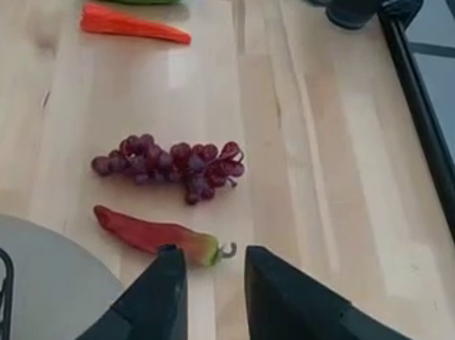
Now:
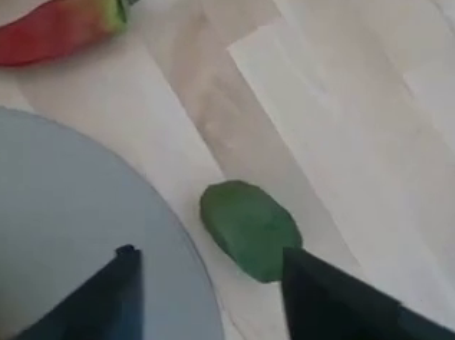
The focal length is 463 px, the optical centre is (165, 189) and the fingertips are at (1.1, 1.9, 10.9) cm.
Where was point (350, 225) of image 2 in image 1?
out of view
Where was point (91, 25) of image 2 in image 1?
[190, 253]
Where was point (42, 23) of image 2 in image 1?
[162, 233]
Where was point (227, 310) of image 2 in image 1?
out of view
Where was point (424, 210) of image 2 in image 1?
out of view
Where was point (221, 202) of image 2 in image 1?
out of view
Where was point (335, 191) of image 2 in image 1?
out of view
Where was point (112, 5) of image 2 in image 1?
[212, 250]
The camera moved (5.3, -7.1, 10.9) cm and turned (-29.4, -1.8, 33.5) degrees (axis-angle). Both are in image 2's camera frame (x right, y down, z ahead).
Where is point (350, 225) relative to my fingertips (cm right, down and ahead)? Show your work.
Same point in image 1: out of view, so can't triangulate
Depth ~ 31.6 cm
Right of the camera = (x - centre x) * depth / focal length = (350 - 165) * 31.6 / 463 = 12.6 cm
Down from the camera = (y - centre y) * depth / focal length = (225 - 189) * 31.6 / 463 = 2.5 cm
From the fingertips = (right, down, depth) - fingertips = (12.6, 2.5, 31.6) - (1.1, 1.9, 10.9) = (11.5, 0.6, 20.7) cm
Between the fingers? no
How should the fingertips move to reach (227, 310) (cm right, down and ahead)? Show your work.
Same point in image 1: out of view, so can't triangulate
Depth ~ 31.7 cm
Right of the camera = (x - centre x) * depth / focal length = (227 - 165) * 31.7 / 463 = 4.2 cm
Down from the camera = (y - centre y) * depth / focal length = (310 - 189) * 31.7 / 463 = 8.3 cm
From the fingertips = (right, down, depth) - fingertips = (4.2, 8.3, 31.7) - (1.1, 1.9, 10.9) = (3.1, 6.4, 20.8) cm
Between the fingers? no
